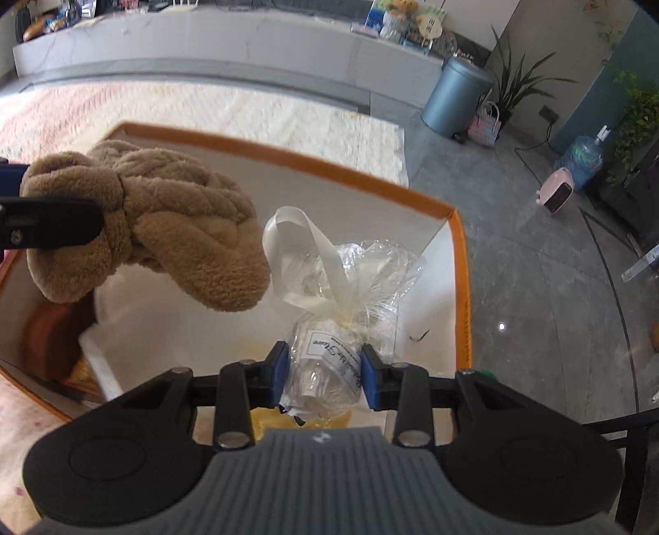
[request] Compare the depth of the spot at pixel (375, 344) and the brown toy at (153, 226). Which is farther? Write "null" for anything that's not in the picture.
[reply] The spot at pixel (375, 344).
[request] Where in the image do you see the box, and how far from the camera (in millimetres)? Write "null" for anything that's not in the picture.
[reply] (461, 264), 196 millimetres
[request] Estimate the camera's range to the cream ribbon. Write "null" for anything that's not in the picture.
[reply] 142 millimetres.
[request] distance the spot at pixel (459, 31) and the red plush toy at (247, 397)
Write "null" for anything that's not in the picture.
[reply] null
